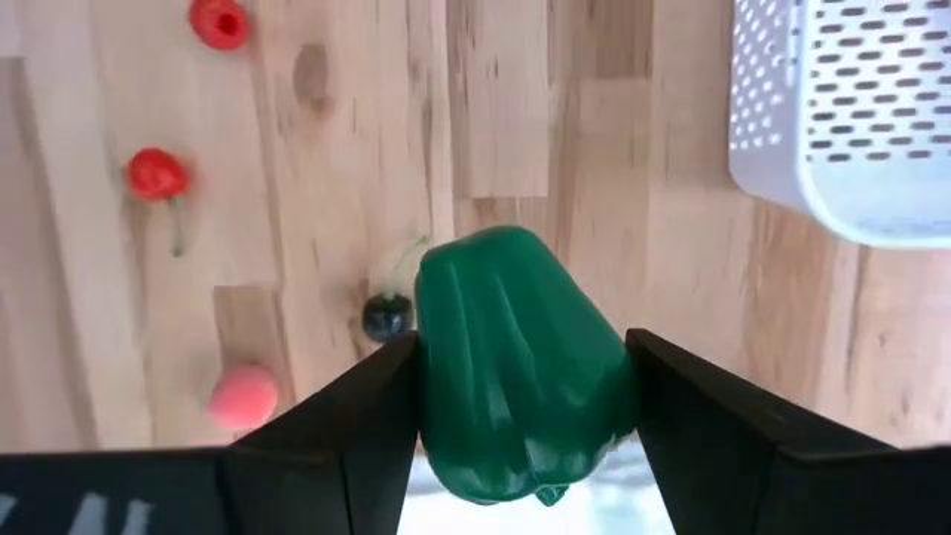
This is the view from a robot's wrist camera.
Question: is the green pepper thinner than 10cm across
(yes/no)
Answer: yes

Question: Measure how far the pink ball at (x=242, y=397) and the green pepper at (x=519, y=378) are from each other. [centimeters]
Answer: Going straight from the pink ball to the green pepper covers 20.2cm.

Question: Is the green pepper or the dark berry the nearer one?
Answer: Comparing how far the green pepper and the dark berry are from the camera, the nearer is the green pepper.

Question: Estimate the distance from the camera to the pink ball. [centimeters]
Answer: From where the picture was taken, the pink ball is about 24.0cm away.

